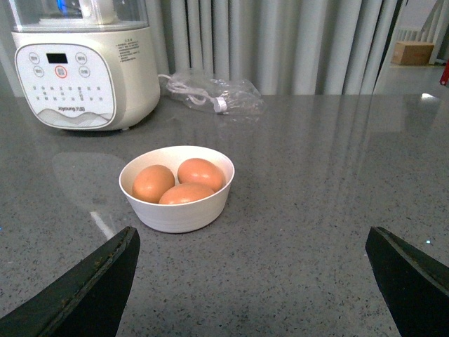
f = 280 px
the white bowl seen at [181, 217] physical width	0.104 m
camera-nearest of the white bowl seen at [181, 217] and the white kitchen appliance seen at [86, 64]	the white bowl
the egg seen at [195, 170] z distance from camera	0.306 m
